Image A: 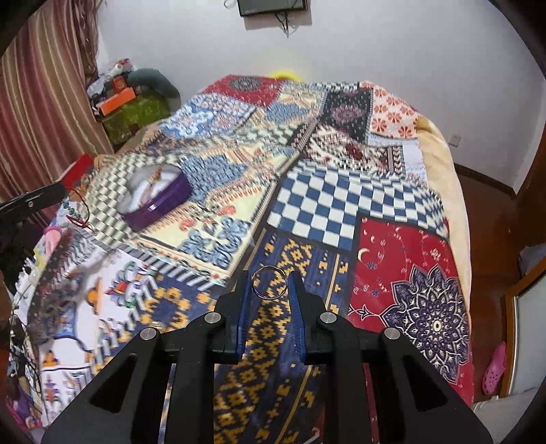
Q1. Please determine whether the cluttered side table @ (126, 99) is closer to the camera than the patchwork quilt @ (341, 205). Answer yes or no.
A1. no

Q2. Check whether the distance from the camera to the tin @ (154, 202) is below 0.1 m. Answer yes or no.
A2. no

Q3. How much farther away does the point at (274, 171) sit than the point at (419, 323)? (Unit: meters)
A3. 0.096

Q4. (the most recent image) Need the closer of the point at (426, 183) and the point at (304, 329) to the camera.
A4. point at (304, 329)

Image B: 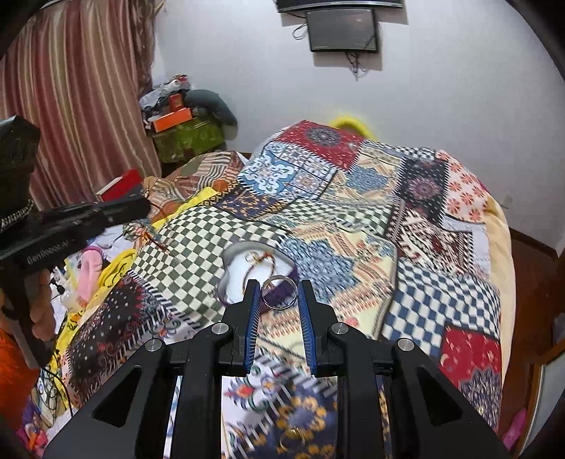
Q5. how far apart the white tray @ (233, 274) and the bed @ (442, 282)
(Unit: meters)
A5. 0.295

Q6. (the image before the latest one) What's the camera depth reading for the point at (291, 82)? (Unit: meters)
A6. 0.571

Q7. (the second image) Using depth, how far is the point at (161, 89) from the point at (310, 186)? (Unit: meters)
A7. 1.676

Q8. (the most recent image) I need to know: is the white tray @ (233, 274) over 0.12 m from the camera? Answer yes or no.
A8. yes

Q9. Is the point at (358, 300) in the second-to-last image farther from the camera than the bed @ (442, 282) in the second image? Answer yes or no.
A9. no

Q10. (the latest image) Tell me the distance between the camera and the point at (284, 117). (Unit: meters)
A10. 1.384

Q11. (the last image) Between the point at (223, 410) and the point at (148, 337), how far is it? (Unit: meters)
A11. 0.148

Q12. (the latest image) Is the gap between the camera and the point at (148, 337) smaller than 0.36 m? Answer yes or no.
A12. yes

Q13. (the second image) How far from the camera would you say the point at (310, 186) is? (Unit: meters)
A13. 0.525

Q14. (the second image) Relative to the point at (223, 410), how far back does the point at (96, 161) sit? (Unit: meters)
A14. 1.081

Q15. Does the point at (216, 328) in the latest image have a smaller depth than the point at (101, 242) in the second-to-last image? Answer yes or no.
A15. yes

